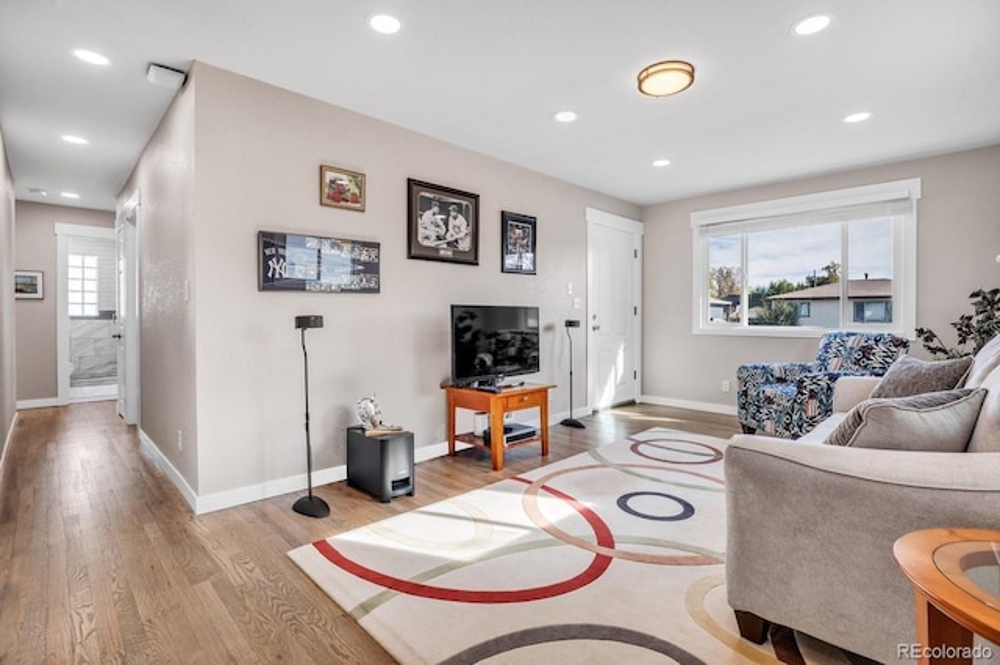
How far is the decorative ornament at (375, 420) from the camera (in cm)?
312.7
